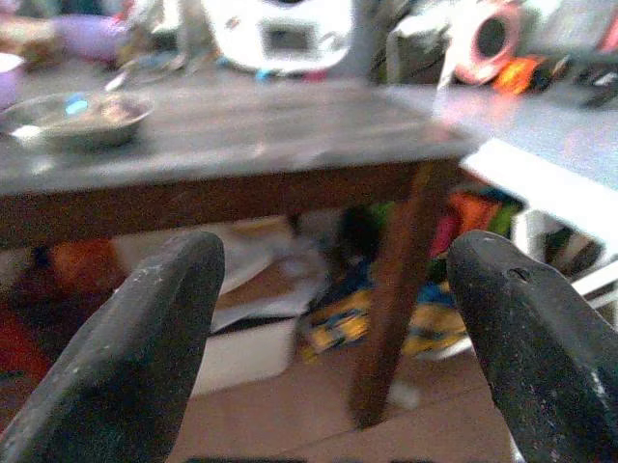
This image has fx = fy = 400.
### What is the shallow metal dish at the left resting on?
The dark-topped table

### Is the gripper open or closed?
It is open.

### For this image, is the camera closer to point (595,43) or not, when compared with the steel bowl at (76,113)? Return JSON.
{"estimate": false}

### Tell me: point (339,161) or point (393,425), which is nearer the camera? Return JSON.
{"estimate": "point (339,161)"}

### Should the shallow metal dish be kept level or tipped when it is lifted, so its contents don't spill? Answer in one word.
Level

